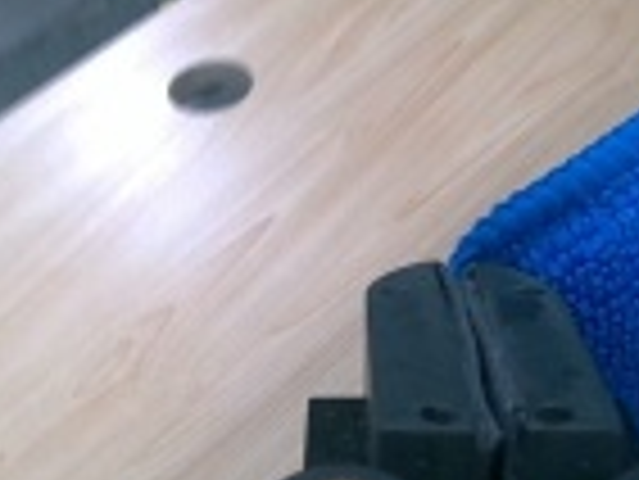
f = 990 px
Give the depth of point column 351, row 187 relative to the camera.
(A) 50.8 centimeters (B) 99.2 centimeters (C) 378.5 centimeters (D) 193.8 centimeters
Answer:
A
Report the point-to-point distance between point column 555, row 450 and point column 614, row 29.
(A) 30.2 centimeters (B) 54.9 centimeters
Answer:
B
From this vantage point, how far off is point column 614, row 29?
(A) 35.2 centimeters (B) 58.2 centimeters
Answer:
B
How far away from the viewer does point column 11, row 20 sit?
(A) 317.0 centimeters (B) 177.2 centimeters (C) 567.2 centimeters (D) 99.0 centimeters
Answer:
B
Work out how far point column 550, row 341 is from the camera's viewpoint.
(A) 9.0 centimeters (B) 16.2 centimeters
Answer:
A
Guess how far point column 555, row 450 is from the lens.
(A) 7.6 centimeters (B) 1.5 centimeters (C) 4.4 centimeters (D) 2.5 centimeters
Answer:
A
